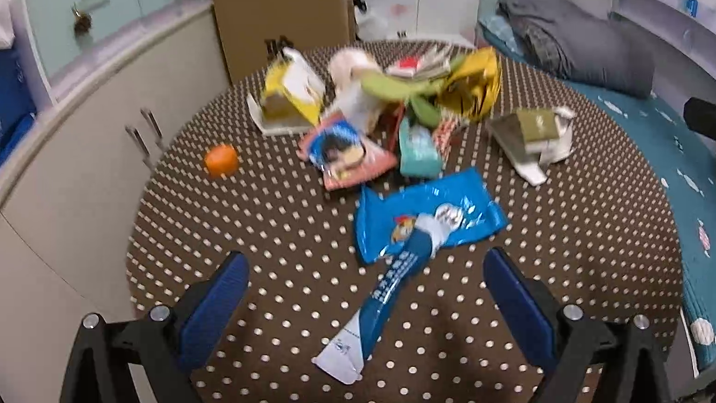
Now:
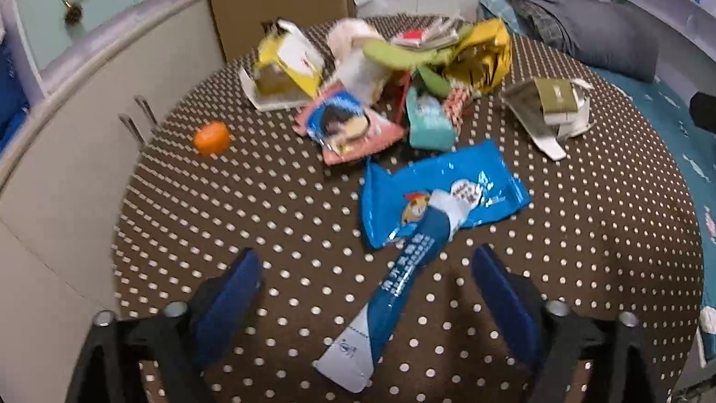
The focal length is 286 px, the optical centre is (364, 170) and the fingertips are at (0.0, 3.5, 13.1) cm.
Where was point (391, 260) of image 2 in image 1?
[381, 273]
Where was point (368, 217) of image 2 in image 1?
[362, 236]
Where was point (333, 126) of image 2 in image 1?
[333, 154]
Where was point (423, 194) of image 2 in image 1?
[410, 217]
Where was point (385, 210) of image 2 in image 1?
[376, 230]
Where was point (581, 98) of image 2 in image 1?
[563, 126]
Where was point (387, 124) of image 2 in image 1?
[381, 153]
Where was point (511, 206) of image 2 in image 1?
[489, 228]
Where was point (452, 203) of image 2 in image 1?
[435, 225]
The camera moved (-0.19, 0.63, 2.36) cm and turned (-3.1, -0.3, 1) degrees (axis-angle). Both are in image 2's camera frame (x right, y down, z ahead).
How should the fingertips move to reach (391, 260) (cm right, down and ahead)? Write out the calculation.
In image 1: (381, 273)
Lens distortion: small
Corrected for the turn = (381, 273) rotated by (3.1, 0.3, -1) degrees = (384, 256)
Parallax in x = 384 - 391 = -7 px, too small to triangulate
Depth by eye ~ 14.0 cm
Right of the camera = (x - centre x) * depth / focal length = (391 - 364) * 14.0 / 286 = 1.3 cm
Down from the camera = (y - centre y) * depth / focal length = (260 - 170) * 14.0 / 286 = 4.4 cm
Offset = (right, down, depth) - fingertips = (1.3, 4.4, 14.0) - (0.0, 3.5, 13.1) = (1.3, 0.9, 0.9) cm
Would closing now pinch that exact spot? maybe
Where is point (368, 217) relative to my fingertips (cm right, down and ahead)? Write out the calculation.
In image 1: (362, 236)
Lens distortion: small
Corrected for the turn = (362, 236) rotated by (3.1, 0.3, -1) degrees = (365, 220)
Parallax in x = 365 - 368 = -3 px, too small to triangulate
Depth by eye ~ 14.7 cm
Right of the camera = (x - centre x) * depth / focal length = (368 - 364) * 14.7 / 286 = 0.2 cm
Down from the camera = (y - centre y) * depth / focal length = (217 - 170) * 14.7 / 286 = 2.4 cm
Offset = (right, down, depth) - fingertips = (0.2, 2.4, 14.7) - (0.0, 3.5, 13.1) = (0.2, -1.1, 1.6) cm
Would closing now pinch that exact spot? no
